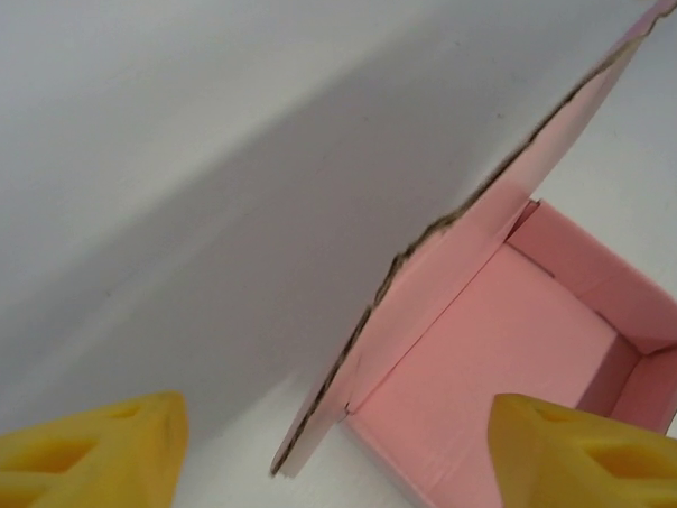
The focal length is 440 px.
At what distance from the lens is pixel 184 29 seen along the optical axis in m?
0.308

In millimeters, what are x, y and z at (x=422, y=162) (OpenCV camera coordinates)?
(53, -59, 282)

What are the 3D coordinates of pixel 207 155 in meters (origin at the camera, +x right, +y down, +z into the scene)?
(-0.080, -0.061, 0.267)

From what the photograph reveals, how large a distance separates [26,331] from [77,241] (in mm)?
52

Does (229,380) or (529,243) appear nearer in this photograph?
(229,380)

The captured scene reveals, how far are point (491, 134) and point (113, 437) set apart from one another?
0.949ft

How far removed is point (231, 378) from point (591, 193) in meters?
0.248

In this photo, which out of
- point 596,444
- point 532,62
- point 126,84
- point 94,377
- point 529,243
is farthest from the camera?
point 532,62

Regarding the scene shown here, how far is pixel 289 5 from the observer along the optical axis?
329mm

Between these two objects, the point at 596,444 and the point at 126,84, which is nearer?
the point at 596,444

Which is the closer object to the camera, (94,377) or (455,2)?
(94,377)

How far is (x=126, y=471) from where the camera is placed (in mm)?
70

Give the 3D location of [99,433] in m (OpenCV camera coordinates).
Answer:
(-0.039, 0.029, 0.071)

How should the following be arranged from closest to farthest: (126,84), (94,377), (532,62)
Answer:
(94,377)
(126,84)
(532,62)

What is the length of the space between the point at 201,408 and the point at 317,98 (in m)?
0.205

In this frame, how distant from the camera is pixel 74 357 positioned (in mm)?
212

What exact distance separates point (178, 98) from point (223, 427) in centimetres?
20.5

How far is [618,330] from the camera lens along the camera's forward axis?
0.247 meters

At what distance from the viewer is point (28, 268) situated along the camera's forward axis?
22.7 cm

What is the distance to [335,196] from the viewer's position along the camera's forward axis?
10.41 inches

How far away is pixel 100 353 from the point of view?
214 millimetres

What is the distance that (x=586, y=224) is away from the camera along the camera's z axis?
0.275 metres

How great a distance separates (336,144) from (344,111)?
28mm
